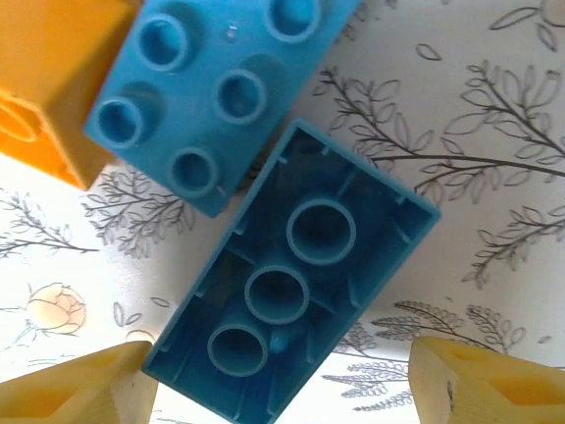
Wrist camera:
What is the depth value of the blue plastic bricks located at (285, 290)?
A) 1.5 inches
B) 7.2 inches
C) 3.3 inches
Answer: C)
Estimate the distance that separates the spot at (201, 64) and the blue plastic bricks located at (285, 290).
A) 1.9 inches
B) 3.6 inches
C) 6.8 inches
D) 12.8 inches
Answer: A)
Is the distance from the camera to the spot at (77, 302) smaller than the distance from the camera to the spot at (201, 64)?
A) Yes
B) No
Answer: B)
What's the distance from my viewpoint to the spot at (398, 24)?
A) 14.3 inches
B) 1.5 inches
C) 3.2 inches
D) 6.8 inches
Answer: C)
